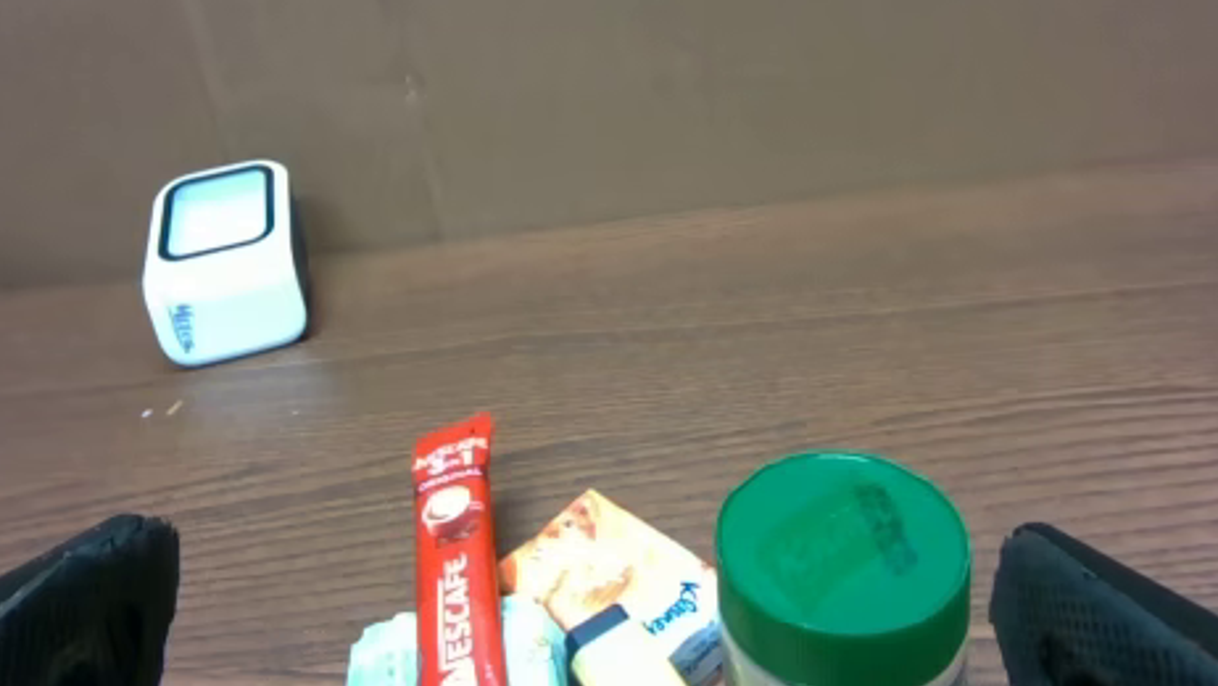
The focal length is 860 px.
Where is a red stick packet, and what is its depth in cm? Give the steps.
Location: (457, 605)
Edges: (417, 569), (496, 569)
Apparent size = 496 - 417 = 79 px
Actual size ≈ 2.7 cm
Depth = focal length × actual size / apparent size = 860 × 2.7 / 79 = 29.4 cm
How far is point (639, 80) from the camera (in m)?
0.587
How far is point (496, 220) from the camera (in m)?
0.641
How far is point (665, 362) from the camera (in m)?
0.454
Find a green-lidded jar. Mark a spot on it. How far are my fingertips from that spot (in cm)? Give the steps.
Where the fingertips would meet: pixel (586, 564), depth ≈ 9.5 cm
Green-lidded jar: pixel (839, 539), depth ≈ 21.9 cm
Forward = object depth - fingertip depth = 21.9 - 9.5 = 12.4 cm
Right of the fingertips ≈ 6.5 cm
Down from the fingertips ≈ 4.0 cm
Straight-line distance = √(forward² + right² + down²) = √(12.4² + 6.5² + 4.0²) = 14.6 cm
